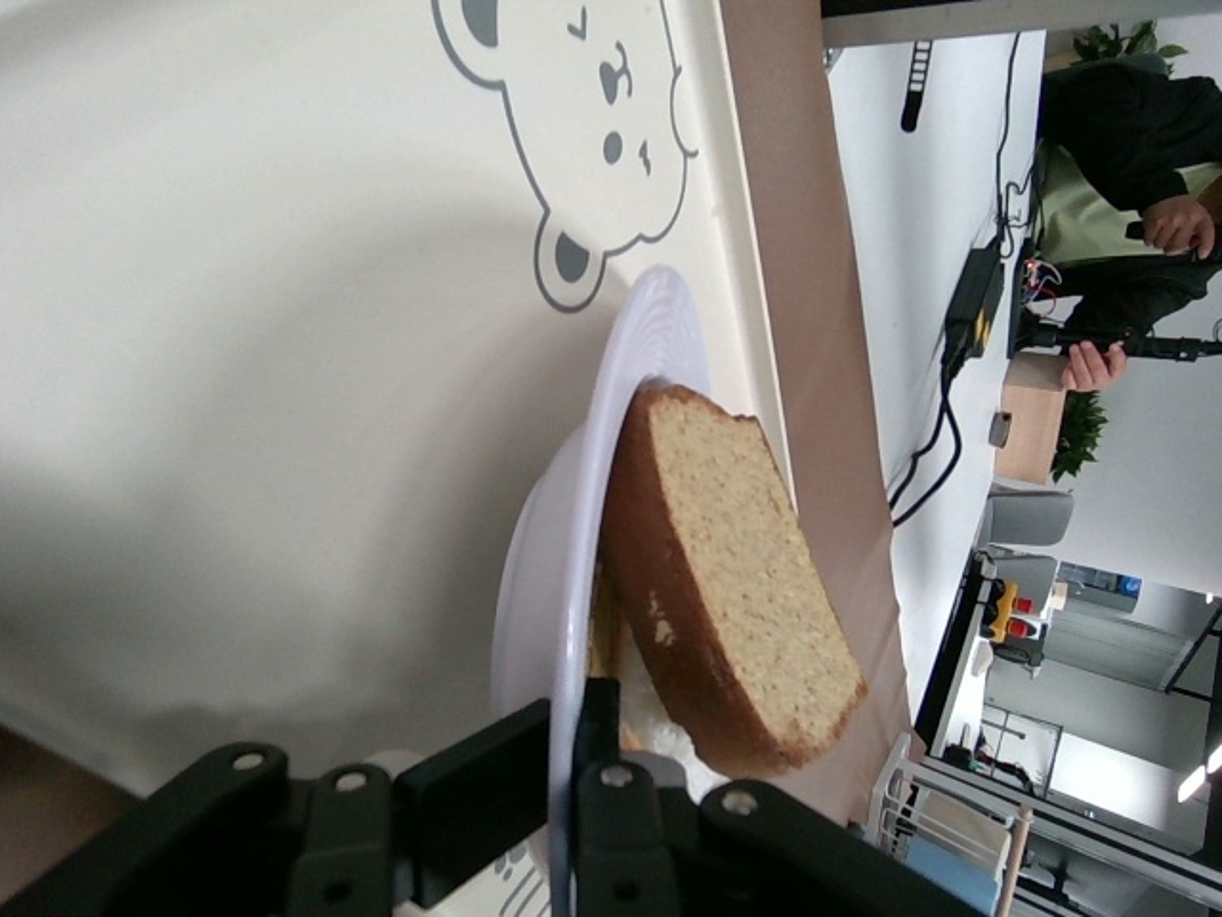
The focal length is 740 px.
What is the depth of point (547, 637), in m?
0.149
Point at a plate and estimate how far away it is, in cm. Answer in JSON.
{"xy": [655, 344], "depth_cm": 19.6}
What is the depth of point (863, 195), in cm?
46.0
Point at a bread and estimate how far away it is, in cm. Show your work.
Location: (707, 554)
Opposite edges: (640, 390), (792, 766)
Size in the image = sqrt((792 - 640)^2 + (766 - 390)^2) = 406 px
Real size: about 9.3 cm
Distance = focal length * real size / size in the image = 740 * 9.3 / 406 = 17.0 cm
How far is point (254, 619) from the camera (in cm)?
16.0
